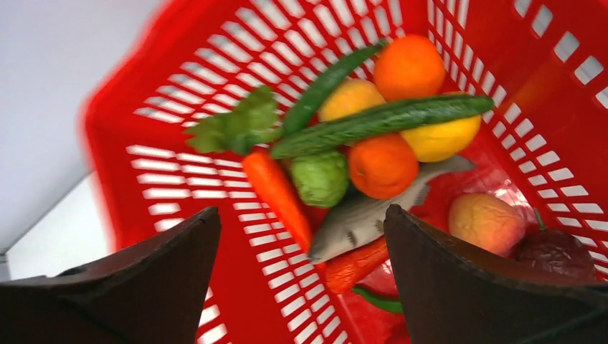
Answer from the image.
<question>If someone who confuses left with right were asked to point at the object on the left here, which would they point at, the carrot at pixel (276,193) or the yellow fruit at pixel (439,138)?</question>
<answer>The yellow fruit.</answer>
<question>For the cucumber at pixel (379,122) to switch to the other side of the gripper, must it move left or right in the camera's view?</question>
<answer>Left.</answer>
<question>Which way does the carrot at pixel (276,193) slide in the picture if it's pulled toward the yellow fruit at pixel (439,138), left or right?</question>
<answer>Right.</answer>
